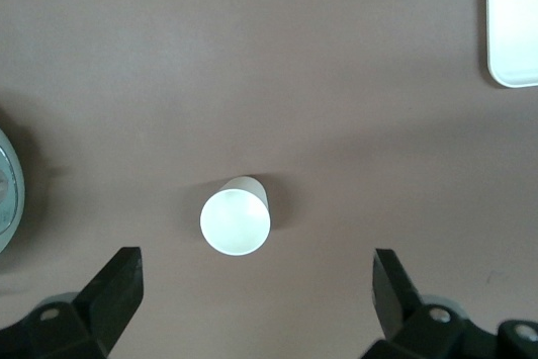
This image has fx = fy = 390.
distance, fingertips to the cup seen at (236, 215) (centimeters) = 26.9
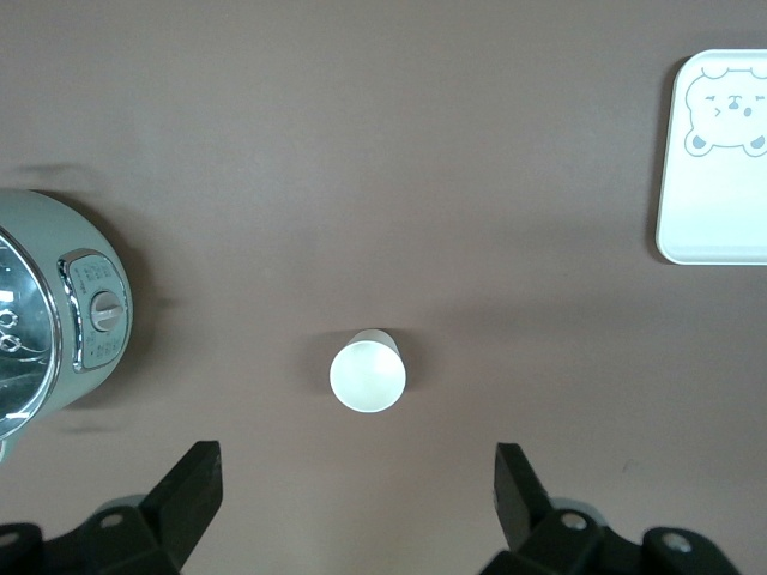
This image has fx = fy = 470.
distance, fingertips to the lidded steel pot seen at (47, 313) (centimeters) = 39.1
